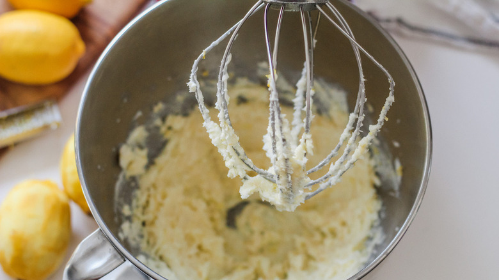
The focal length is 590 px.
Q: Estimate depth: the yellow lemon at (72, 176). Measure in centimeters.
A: 46.7
